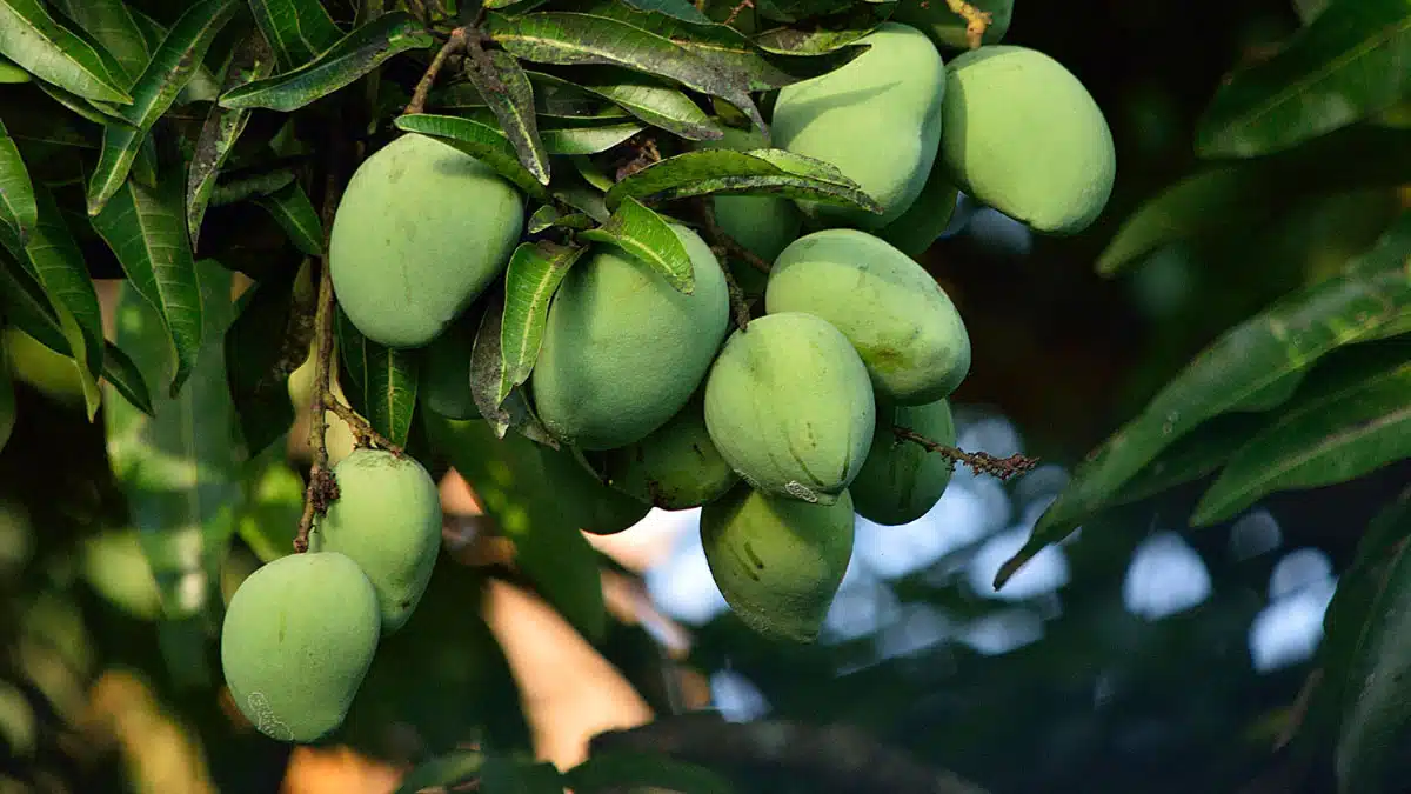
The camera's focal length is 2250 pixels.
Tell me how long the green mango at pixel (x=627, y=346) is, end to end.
10.0 centimeters.
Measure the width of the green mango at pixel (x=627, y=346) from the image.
7.0 centimeters.
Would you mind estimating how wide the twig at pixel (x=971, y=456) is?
0.6 centimeters.
